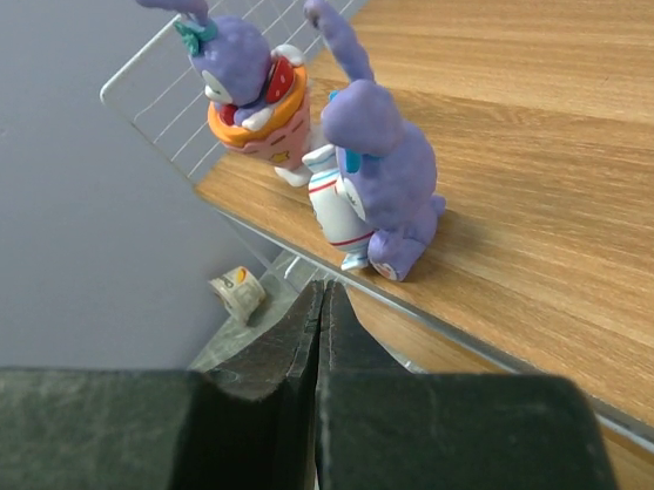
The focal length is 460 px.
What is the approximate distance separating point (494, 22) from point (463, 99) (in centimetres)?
5.4

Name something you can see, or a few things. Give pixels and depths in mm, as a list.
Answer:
- orange cup (276, 140): 185 mm
- white cup (337, 205): 150 mm

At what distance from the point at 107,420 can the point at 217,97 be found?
165mm

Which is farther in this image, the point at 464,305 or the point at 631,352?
the point at 464,305

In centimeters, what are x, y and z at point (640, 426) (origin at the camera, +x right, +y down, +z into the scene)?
(7.6, 4.4, 10.9)

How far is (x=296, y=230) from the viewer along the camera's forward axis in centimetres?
19.9

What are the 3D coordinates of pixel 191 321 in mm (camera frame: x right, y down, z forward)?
(-224, 128, 776)

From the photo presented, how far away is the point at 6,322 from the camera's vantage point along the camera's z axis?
0.59 m

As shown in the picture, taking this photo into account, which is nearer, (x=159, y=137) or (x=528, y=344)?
(x=528, y=344)

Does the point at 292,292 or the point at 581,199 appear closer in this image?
the point at 581,199

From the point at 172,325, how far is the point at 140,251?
0.14 m

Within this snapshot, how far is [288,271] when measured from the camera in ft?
2.50

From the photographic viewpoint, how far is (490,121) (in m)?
0.18

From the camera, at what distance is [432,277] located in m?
0.16

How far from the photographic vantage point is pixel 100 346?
0.68 m

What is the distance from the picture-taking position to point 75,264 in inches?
24.39

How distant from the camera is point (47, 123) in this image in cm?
54.3

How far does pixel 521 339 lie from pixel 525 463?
111mm
